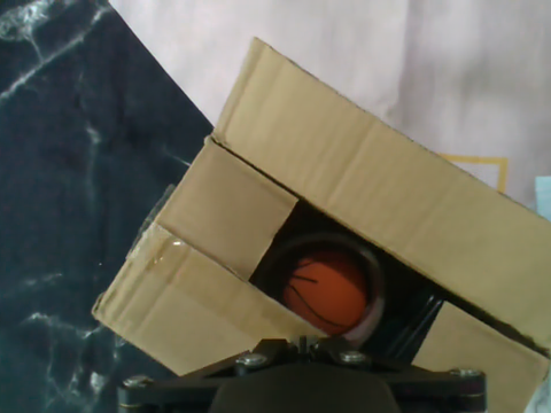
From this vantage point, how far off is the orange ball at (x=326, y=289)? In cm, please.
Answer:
33.9 cm.
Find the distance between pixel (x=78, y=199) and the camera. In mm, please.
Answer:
419 mm.
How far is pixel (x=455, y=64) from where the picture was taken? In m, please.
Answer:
0.391 m.
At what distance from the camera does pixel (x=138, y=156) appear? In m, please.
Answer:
0.415 m.
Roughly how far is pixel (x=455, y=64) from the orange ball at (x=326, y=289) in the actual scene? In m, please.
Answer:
0.201 m.
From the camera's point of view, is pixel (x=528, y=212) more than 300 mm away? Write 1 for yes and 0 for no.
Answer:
0
